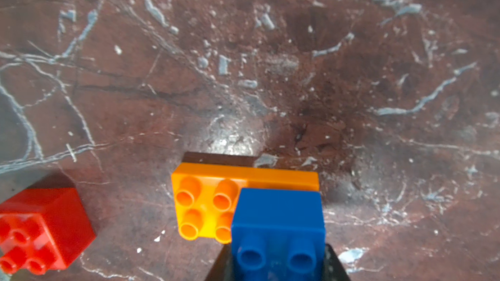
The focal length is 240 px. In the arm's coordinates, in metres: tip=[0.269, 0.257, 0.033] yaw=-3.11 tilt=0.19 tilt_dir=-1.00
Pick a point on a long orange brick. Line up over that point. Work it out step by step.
Long orange brick: pixel (205, 204)
Going straight down, the gripper lands at: (277, 255)
Gap right in the image ≈ -0.034 m
Gap up in the image ≈ 0.009 m
Image right, in the arm's axes = (cos(yaw), sin(yaw)) = (cos(-3.11), sin(-3.11)) = (-1.000, -0.032)
Image up, in the arm's axes = (-sin(yaw), cos(yaw)) = (0.032, -1.000)
Move = gap right × image right + gap up × image up = -0.034 × (-1.000, -0.032) + 0.009 × (0.032, -1.000) = (0.034, -0.008) m
Target = tip + move = (0.269, 0.257) + (0.034, -0.008) = (0.303, 0.249) m
Length of the move = √(0.034² + (-0.008)²) = 0.035 m
Lined up before the move (within 0.02 m)? 0.035 ≥ 0.02, so no
